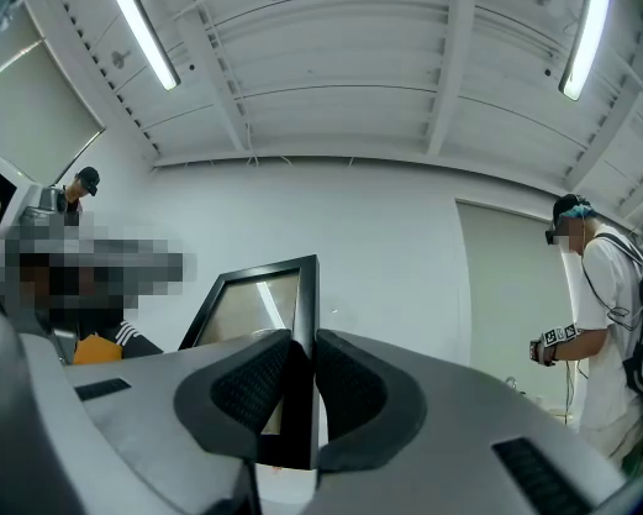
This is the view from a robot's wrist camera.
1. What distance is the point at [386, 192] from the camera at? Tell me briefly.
About 1.63 m from the camera.
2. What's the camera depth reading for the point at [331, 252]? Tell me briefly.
Roughly 1.39 m from the viewpoint.
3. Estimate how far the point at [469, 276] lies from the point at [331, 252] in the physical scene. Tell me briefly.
Around 1.06 m, point to point.
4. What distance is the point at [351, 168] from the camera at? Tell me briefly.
The camera is 1.78 m from the point at [351, 168].
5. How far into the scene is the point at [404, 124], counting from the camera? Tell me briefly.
I'd estimate 1.32 m.
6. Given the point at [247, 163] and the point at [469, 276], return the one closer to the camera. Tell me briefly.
The point at [469, 276], it seems.
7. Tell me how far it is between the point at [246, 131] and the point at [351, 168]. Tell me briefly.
Roughly 1.21 m in a straight line.
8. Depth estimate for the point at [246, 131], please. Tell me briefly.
Approximately 1.65 m.
